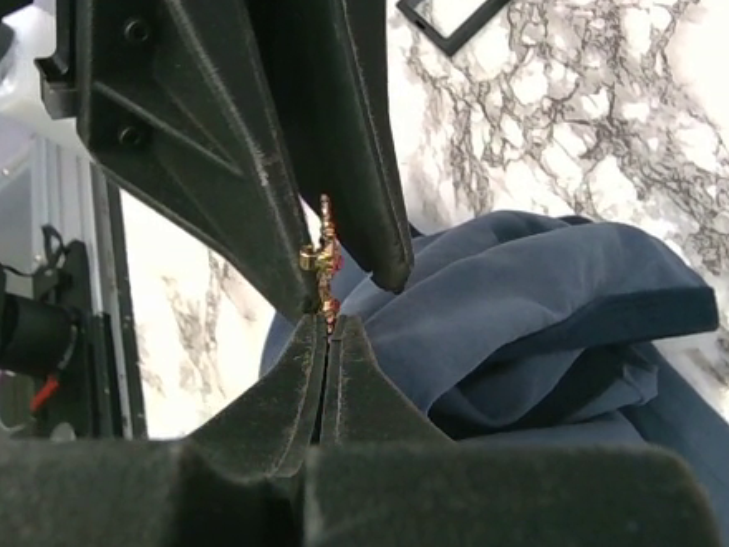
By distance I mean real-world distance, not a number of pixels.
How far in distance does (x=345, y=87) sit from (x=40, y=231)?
1.951 ft

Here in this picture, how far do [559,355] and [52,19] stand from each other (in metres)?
0.422

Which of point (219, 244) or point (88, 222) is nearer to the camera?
point (219, 244)

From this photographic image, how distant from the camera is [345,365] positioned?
11.1 centimetres

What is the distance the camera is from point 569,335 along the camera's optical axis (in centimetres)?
25.3

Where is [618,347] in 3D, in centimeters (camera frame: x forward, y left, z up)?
(29.1, -11.3, -3.3)

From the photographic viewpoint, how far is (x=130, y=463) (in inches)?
1.35

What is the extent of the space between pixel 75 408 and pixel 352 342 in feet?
1.567

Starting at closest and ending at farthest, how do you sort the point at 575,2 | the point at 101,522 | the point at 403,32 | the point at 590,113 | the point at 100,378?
the point at 101,522 < the point at 590,113 < the point at 575,2 < the point at 403,32 < the point at 100,378

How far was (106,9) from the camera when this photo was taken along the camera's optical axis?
0.485 feet

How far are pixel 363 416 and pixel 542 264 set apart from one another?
0.600 ft

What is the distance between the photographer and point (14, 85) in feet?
1.437

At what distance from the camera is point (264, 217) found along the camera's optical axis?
0.149 m

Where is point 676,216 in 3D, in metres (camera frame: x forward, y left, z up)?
(0.334, -0.161, 0.030)

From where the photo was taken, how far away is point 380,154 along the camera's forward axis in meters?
0.160

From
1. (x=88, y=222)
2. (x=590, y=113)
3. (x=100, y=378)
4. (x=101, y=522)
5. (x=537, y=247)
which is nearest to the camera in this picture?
(x=101, y=522)

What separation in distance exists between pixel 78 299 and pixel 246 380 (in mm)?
218

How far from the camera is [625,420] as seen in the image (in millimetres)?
293

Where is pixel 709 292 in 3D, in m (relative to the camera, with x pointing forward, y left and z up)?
(0.271, -0.144, -0.008)

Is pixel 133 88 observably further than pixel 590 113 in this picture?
No

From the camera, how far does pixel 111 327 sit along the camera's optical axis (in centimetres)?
55.3

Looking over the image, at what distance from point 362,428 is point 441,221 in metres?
0.331

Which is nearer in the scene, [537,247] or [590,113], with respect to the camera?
[537,247]
